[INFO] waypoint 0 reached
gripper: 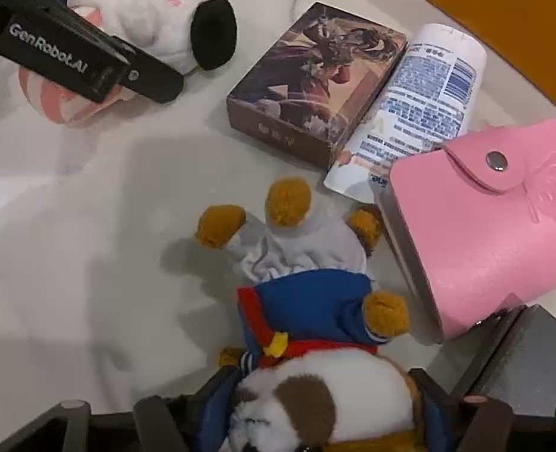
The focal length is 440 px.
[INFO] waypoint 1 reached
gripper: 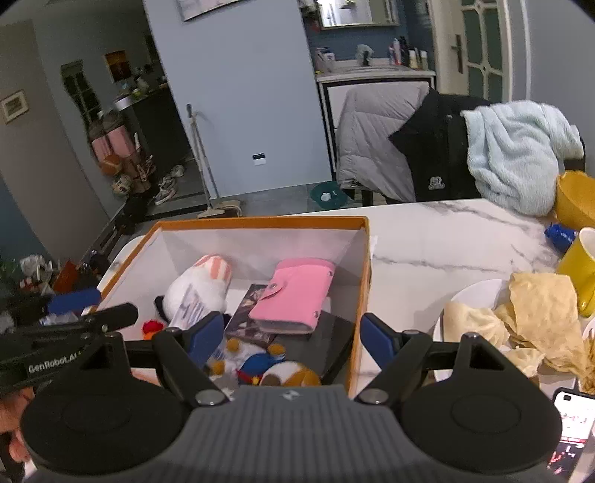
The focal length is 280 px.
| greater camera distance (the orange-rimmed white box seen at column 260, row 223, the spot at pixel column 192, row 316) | The orange-rimmed white box seen at column 260, row 223 |
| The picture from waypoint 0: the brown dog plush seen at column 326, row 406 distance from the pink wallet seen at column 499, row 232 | 0.11 m |
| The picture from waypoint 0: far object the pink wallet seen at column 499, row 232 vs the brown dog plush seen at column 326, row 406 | The pink wallet |
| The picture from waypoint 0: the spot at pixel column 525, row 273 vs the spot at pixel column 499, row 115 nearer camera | The spot at pixel column 525, row 273 |
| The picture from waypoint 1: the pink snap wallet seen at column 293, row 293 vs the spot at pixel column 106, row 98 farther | The spot at pixel column 106, row 98 |
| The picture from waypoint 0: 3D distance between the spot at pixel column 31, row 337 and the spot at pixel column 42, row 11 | 0.14 m |
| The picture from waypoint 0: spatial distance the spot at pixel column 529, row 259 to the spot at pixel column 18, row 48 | 0.21 m |
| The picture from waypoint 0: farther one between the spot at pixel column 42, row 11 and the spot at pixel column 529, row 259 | The spot at pixel column 529, row 259 |
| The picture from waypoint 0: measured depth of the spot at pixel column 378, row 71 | 0.20 m |
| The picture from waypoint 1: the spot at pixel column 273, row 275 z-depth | 0.38 m |
